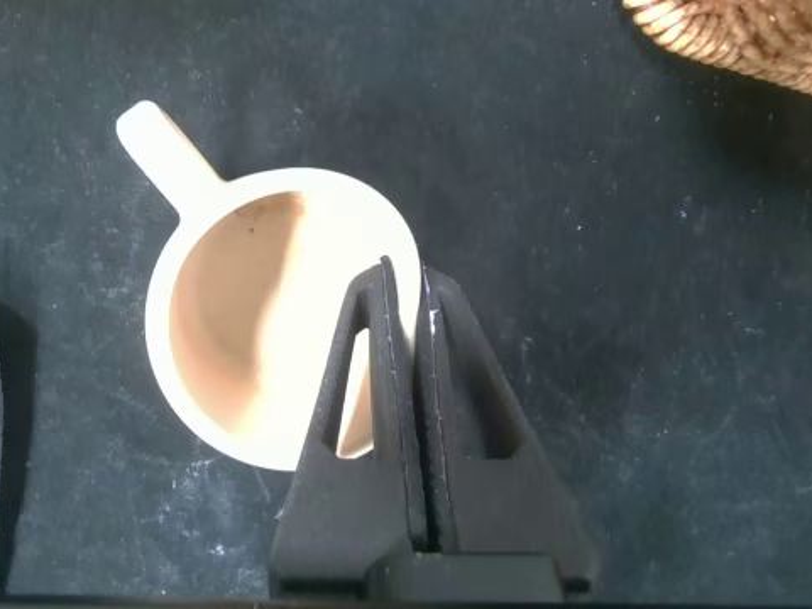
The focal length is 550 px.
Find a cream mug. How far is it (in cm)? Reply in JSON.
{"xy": [285, 229], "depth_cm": 12.9}
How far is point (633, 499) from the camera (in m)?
0.147
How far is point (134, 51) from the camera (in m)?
0.118
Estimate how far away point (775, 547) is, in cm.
15.0
